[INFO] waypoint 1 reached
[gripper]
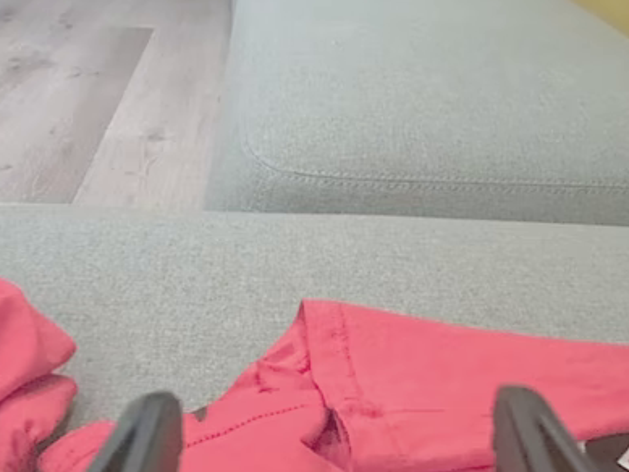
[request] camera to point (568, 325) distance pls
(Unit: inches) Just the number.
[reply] 14.9
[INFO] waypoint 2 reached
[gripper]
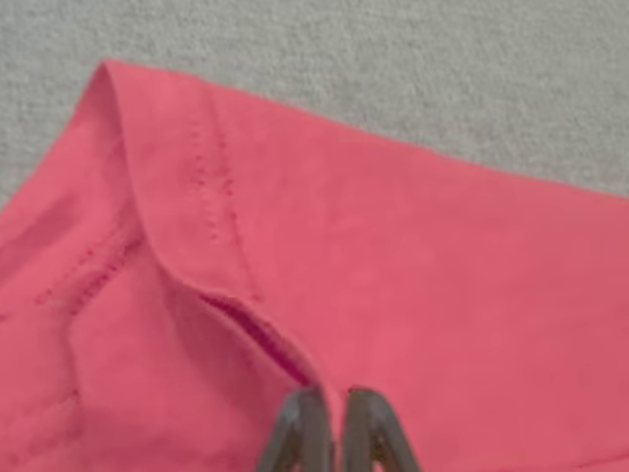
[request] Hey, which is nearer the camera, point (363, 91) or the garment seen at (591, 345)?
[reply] garment seen at (591, 345)
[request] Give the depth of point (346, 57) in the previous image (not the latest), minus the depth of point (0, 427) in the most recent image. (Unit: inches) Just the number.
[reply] 30.5
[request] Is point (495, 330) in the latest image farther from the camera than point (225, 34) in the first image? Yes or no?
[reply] no
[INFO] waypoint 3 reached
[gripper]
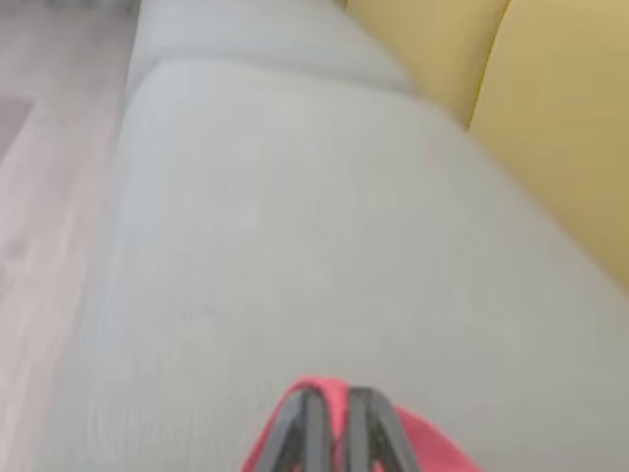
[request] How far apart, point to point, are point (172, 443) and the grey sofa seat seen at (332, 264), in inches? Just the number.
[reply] 10.8
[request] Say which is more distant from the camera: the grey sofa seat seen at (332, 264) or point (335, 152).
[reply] point (335, 152)
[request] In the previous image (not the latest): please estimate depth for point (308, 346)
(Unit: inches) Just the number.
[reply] 5.0
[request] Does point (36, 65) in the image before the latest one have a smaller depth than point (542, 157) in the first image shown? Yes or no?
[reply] yes
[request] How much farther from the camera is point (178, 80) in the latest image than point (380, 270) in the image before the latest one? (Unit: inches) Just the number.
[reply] 43.6
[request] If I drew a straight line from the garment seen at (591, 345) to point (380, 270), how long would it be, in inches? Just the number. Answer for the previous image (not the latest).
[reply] 1.7
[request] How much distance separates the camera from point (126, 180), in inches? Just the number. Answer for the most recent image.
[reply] 35.1
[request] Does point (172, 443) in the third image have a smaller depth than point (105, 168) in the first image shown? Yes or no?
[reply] yes
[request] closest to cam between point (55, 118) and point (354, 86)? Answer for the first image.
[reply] point (354, 86)
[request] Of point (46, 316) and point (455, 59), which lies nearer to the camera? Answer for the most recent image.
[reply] point (46, 316)
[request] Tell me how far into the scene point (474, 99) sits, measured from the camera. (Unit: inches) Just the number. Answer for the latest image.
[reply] 60.4
